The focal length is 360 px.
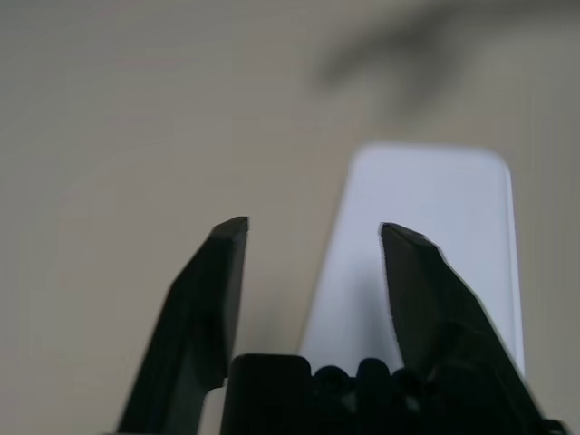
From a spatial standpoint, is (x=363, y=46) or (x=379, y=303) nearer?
(x=379, y=303)

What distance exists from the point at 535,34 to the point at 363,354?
0.972 feet

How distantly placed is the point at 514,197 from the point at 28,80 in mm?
529

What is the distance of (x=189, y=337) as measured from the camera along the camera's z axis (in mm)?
69

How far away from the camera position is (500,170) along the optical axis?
0.214 metres

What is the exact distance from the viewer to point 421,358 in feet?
0.270

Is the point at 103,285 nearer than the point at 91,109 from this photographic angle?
Yes

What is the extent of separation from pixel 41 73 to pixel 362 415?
539 mm

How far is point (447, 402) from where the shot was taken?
6.0 centimetres

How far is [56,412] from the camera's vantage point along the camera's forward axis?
0.180 meters

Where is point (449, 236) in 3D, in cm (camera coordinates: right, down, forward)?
(8.8, 1.0, 19.5)

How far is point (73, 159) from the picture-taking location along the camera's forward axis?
1.029ft

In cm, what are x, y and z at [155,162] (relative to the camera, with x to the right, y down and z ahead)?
(-10.8, -4.5, 28.8)

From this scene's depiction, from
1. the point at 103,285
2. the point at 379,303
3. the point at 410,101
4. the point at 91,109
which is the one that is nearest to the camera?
the point at 379,303

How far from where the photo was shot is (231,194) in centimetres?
25.3

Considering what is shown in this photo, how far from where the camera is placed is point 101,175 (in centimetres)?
29.1

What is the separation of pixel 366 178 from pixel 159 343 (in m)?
0.188

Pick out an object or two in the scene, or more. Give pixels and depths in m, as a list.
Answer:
- white lid (435, 208): 0.208 m
